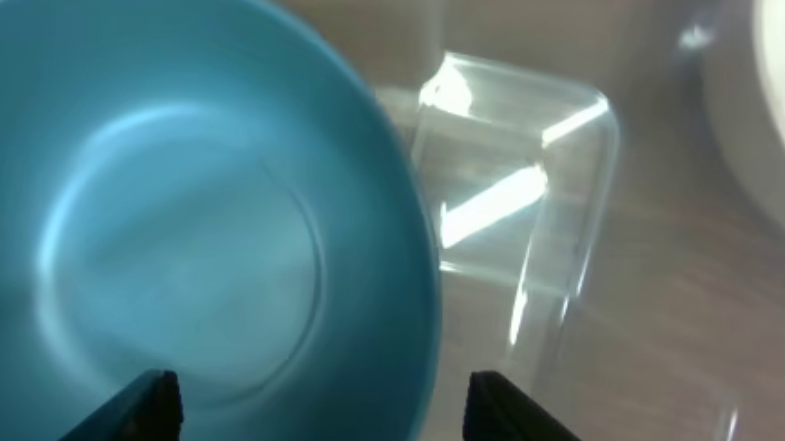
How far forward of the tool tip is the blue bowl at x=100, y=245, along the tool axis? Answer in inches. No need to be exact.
Roughly 4in.
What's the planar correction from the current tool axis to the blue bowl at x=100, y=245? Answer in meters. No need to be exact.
The gripper should go 0.07m to the left and 0.03m down.
